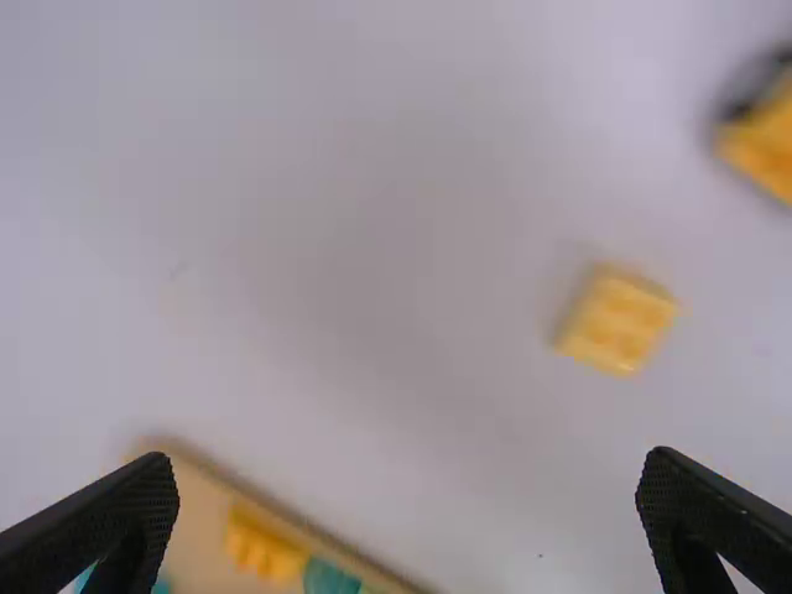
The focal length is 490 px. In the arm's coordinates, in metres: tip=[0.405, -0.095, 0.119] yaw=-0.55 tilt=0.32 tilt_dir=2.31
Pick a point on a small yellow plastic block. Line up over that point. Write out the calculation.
Small yellow plastic block: at (611, 331)
Going straight down, the gripper lands at: (503, 269)
Offset right in the picture: about 0.048 m
Offset up in the picture: about -0.020 m
Picture right, in the arm's axes = (cos(yaw), sin(yaw)) = (cos(-0.55), sin(-0.55)) = (0.853, -0.523)
Picture up, in the arm's axes = (-sin(yaw), cos(yaw)) = (0.523, 0.853)
Move = offset right * picture right + offset up * picture up = 0.048 * (0.853, -0.523) + (-0.020) * (0.523, 0.853) = (0.030, -0.042) m
New position = tip + move = (0.405, -0.095) + (0.030, -0.042) = (0.435, -0.137) m
Length of the move = sqrt(0.030^2 + (-0.042)^2) = 0.052 m
Lined up already (within 0.02 m)? 0.052 >= 0.02, so no
